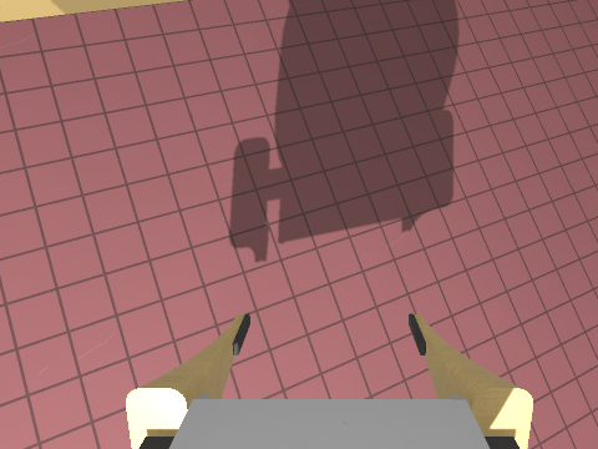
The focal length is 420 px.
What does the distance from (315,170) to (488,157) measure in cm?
11.1

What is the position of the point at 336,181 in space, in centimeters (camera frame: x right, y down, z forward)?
(2.1, -2.3, 22.8)

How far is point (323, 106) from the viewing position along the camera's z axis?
23.9cm

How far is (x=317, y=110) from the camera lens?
0.778 feet

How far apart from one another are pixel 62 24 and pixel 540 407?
31.9 centimetres

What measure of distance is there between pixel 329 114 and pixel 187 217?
0.098 meters

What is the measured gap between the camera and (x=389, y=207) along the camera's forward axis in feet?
0.755

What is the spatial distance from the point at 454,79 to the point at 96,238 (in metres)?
0.225

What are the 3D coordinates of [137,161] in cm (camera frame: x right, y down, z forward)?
(-7.8, -3.1, 21.1)

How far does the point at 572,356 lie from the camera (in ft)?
0.749

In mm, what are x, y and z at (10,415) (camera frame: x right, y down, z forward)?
(-114, 76, 176)

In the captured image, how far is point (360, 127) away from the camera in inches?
9.44

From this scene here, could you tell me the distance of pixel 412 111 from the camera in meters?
0.249

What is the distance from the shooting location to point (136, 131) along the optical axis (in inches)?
8.46

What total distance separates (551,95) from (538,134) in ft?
0.112

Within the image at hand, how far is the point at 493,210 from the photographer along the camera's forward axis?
24.3 cm

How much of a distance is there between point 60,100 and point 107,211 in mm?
61

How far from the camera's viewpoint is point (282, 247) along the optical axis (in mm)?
213
